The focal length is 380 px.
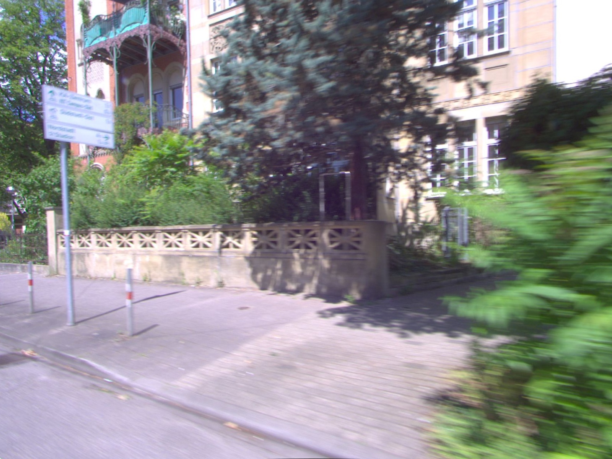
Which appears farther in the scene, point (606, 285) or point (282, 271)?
point (282, 271)

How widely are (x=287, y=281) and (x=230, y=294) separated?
1.18 meters

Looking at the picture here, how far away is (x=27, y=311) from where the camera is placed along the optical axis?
22.1 feet

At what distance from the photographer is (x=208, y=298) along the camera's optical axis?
741 cm

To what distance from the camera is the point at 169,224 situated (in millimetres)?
9519

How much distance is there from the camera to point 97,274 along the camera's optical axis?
35.7 ft

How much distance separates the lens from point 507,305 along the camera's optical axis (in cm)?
614

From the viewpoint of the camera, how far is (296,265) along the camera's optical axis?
7.58 m

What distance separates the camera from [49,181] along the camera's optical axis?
475 inches

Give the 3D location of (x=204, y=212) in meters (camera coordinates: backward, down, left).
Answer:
(-9.11, -0.38, 2.44)

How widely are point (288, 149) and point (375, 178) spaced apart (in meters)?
4.05

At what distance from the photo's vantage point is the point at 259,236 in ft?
26.5

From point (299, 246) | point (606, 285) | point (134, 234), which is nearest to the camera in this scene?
point (606, 285)

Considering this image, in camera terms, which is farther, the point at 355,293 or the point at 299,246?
the point at 299,246

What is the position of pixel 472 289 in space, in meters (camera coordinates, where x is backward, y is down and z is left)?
(-7.62, 1.19, -3.42)

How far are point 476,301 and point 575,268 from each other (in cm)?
462

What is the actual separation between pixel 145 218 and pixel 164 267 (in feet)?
6.03

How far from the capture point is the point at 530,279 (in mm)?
2519

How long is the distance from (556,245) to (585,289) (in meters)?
0.34

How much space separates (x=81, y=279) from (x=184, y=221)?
366 cm

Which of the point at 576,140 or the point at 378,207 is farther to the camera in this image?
the point at 378,207

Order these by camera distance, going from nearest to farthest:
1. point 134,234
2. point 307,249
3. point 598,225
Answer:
point 598,225, point 307,249, point 134,234

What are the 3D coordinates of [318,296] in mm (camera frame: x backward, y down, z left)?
(-7134, 1226, -248)
